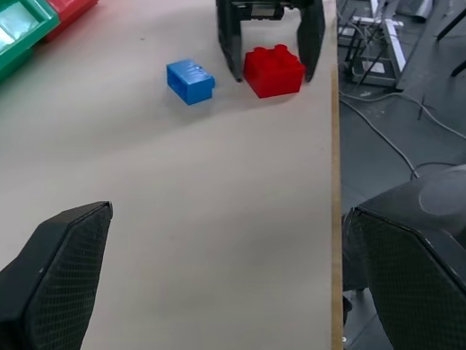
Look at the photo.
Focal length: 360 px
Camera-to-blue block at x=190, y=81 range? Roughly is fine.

roughly 9 in

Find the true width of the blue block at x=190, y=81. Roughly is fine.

roughly 1 in

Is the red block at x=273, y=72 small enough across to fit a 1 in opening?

no

